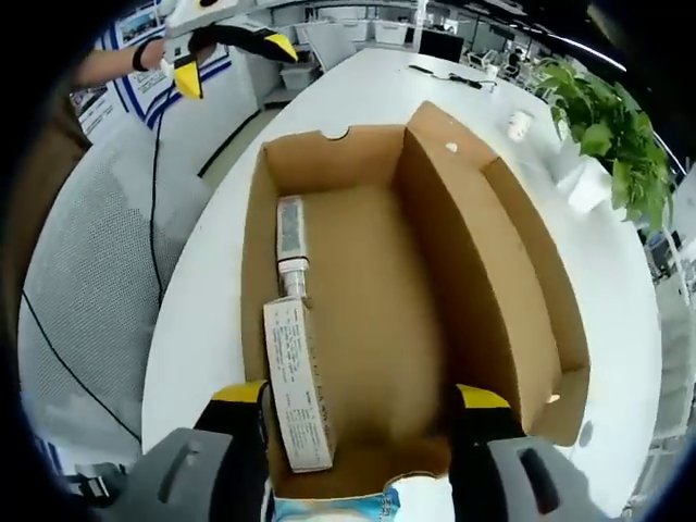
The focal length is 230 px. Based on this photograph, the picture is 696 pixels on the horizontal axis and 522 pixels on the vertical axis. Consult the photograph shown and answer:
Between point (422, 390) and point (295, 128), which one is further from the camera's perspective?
point (295, 128)

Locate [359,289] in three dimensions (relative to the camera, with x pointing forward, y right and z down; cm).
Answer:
(21.8, 0.0, 0.9)

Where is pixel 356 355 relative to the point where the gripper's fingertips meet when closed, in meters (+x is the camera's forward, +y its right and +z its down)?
(0.066, -0.014, 0.010)

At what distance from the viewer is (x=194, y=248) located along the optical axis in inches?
9.39

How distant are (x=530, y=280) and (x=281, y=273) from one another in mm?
259

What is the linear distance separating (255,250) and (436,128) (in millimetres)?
226

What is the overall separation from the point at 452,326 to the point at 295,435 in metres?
0.150

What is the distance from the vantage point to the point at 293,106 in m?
0.388

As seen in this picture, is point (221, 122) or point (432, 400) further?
point (221, 122)

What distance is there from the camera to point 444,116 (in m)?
0.193

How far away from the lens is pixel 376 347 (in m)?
0.198

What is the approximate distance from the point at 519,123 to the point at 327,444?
638 mm

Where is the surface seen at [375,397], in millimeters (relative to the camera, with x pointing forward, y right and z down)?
(180, 14, 101)

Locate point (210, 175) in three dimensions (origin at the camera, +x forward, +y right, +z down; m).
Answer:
(1.372, -1.154, -0.815)

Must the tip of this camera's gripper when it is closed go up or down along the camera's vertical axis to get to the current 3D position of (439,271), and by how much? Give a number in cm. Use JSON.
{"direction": "up", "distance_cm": 6.4}

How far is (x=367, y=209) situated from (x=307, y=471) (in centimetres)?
25.7

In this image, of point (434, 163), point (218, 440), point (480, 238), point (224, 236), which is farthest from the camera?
point (224, 236)

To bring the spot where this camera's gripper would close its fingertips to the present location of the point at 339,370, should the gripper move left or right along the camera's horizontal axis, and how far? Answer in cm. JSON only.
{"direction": "left", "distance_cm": 2.8}

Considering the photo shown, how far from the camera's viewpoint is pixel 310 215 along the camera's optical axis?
25.1 centimetres

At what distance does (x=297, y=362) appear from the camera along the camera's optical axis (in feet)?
0.437

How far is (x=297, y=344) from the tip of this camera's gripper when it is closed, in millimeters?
54

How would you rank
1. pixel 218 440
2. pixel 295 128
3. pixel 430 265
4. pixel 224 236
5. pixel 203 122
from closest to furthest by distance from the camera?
pixel 218 440 < pixel 430 265 < pixel 224 236 < pixel 295 128 < pixel 203 122

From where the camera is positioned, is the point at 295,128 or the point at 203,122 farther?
the point at 203,122

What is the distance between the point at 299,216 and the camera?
0.718 feet

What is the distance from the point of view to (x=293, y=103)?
1.293 feet

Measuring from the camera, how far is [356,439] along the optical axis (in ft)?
0.529

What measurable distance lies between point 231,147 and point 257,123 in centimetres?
40.8
